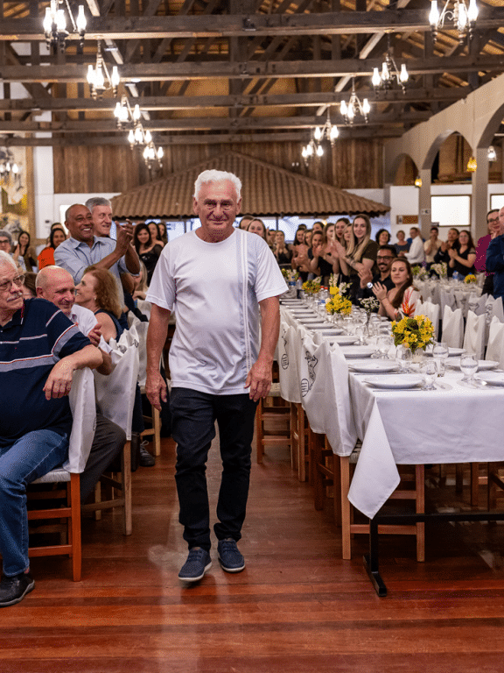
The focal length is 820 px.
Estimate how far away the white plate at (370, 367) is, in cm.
376.3
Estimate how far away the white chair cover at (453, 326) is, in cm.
565.2
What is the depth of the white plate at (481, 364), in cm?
376.2
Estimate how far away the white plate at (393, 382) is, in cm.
337.7
